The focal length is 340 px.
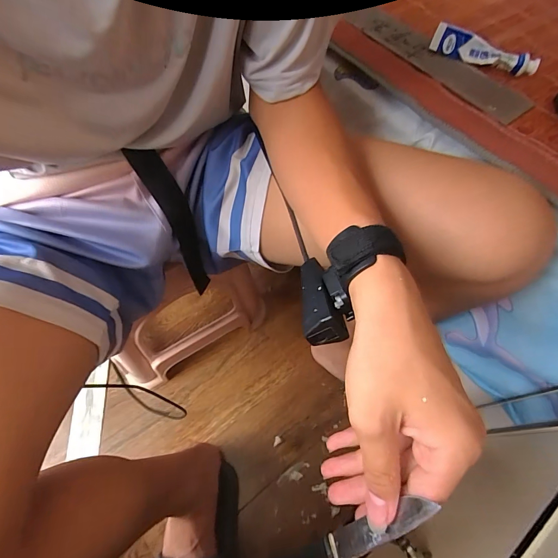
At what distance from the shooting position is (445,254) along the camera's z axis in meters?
0.299

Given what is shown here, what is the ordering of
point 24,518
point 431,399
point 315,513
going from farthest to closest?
point 315,513, point 24,518, point 431,399

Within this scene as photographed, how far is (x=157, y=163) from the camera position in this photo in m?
0.368

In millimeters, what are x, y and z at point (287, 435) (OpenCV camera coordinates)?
(18, 319, 688)

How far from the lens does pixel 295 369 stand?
74.6 cm

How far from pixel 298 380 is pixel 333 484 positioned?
504 mm

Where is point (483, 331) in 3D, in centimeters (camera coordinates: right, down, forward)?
(27.6, 7.1, 45.5)

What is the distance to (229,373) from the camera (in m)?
0.742

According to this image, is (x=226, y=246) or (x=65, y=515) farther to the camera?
(x=226, y=246)

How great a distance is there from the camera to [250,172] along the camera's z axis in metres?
0.371

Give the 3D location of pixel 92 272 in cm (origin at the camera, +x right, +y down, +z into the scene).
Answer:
(-19.9, -0.7, 35.9)

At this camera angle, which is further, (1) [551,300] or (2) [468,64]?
(2) [468,64]

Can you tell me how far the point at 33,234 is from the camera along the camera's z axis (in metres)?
0.334

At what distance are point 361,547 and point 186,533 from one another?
43.7 cm

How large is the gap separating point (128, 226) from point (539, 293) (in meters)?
0.460

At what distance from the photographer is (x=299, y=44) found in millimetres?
266

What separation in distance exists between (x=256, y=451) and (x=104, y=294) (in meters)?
0.473

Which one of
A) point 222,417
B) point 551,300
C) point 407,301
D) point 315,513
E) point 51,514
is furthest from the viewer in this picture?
point 222,417

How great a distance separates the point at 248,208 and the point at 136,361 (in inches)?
16.70

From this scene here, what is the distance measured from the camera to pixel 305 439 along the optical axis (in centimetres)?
68.2

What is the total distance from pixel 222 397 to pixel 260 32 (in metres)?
0.642

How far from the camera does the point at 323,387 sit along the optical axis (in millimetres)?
724

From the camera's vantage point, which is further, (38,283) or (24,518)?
(38,283)
